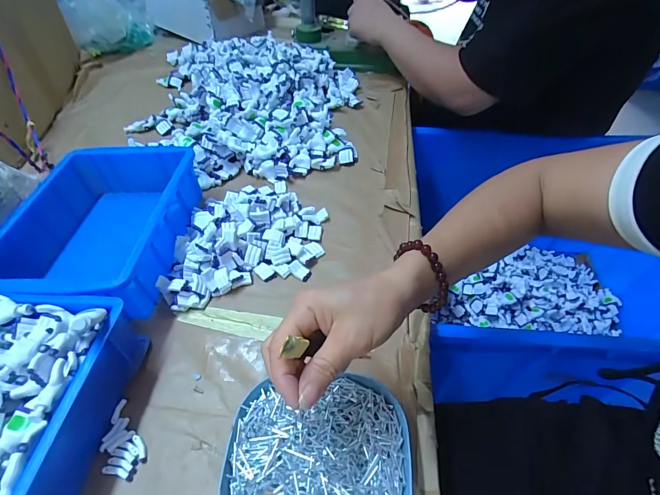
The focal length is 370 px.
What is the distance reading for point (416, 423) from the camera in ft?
1.071

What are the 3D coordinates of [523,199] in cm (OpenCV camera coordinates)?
(17.1, -4.1, 33.2)

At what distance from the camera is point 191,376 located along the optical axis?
0.361m

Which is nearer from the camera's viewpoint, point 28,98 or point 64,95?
point 28,98

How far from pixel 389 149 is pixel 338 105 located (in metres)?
0.183

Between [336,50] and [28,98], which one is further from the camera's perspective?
[336,50]

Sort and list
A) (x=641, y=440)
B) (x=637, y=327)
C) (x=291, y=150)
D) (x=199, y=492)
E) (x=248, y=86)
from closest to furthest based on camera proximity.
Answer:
(x=199, y=492)
(x=641, y=440)
(x=291, y=150)
(x=248, y=86)
(x=637, y=327)

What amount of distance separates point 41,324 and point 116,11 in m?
1.108

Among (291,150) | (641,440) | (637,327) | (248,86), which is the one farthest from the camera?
(637,327)

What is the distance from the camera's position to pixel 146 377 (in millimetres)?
363

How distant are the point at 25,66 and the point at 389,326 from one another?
3.043 feet

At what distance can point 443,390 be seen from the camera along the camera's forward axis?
0.593 m

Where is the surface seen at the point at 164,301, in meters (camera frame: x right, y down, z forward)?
(-0.191, 0.064, 0.421)

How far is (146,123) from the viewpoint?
73.9 cm

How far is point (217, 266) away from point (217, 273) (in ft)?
0.046

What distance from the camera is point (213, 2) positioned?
106.8 centimetres

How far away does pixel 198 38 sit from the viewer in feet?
3.872

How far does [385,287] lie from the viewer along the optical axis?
0.255 meters

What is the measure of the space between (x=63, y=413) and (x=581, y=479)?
46.8 cm

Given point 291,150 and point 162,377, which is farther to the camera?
point 291,150

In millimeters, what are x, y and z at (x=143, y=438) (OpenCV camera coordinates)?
(-168, 172, 319)

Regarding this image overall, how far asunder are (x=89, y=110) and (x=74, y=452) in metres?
0.855

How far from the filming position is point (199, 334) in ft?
1.294
